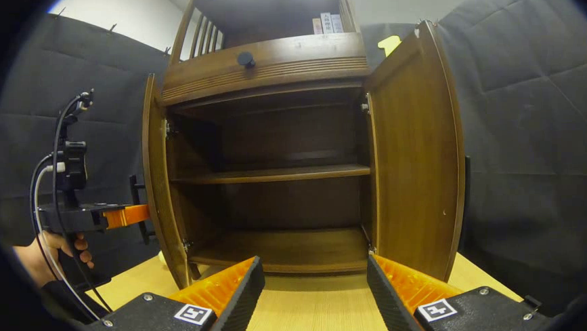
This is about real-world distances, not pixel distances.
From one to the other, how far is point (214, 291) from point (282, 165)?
2.125 feet

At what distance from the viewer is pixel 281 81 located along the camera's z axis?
0.41 metres

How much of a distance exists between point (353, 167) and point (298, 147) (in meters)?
0.27

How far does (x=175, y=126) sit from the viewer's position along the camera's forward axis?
0.50 metres

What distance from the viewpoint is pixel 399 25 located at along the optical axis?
99.7 cm

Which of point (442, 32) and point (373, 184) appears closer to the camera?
point (373, 184)

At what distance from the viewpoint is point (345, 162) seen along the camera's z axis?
69.6 cm

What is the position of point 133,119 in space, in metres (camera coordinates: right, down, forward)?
(-0.828, -0.257, 0.868)

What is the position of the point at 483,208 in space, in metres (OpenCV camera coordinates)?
(0.729, 0.197, 0.587)

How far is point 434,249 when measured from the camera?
7.70 inches

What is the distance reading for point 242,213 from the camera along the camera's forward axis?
81.2 centimetres

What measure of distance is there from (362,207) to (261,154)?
396mm

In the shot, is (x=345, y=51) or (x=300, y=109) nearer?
(x=345, y=51)

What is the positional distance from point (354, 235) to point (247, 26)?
1027mm

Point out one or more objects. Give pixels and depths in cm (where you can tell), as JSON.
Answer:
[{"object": "shoe cabinet", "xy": [271, 184]}, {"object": "top shelf", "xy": [276, 17], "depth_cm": 69.8}]

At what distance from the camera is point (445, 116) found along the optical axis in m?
0.17

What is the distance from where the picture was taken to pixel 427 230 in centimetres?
21.8

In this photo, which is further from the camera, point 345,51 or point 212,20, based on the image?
point 212,20
